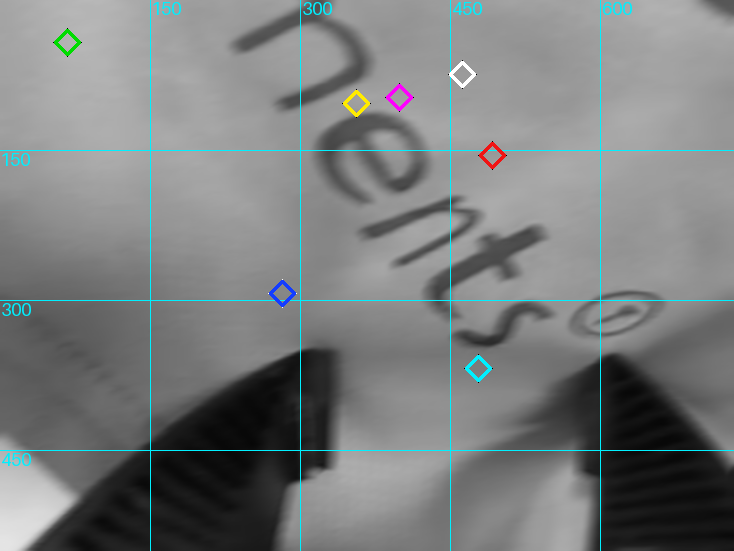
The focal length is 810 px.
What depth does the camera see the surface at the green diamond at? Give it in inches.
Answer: 4in.
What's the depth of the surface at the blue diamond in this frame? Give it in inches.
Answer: 5in.
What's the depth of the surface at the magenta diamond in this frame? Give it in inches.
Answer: 4in.
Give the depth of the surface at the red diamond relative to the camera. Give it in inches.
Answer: 4in.
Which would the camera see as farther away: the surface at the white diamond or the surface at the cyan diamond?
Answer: The surface at the cyan diamond.
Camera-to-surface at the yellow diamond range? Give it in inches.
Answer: 4in.
